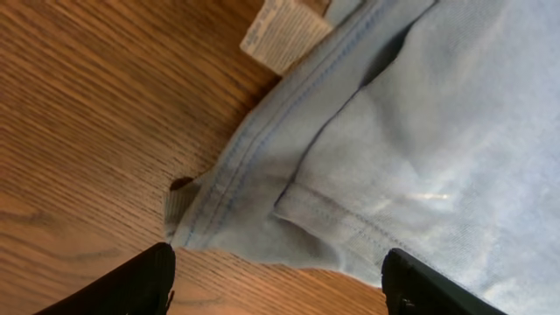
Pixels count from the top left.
Q1. Where does the tan label near (289,29) sit laterally compared with the fingertips? Tell me briefly.
A1. Just about 0.4 cm right.

Q2. Along the approach direction, how far must the gripper still advance to reach the tan label near (289,29)? Tell me briefly.
A2. It's 5.1 cm.

Q3. How far do you have to raise or lower the gripper, in its own frame, to point straight at the tan label near (289,29)? Tell me briefly.
A3. The tan label near (289,29) is 6.9 cm up.

